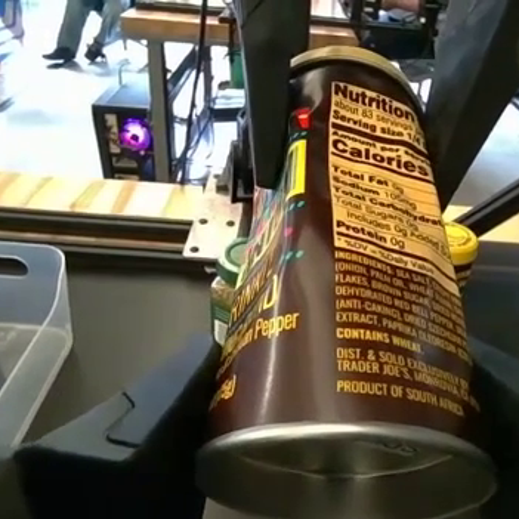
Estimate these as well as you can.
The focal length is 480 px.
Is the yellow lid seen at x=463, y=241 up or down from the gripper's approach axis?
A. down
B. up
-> A
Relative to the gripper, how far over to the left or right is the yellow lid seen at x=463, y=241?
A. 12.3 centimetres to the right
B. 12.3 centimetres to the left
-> A
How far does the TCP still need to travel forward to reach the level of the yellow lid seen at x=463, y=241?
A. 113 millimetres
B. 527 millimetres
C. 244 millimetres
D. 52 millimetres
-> C
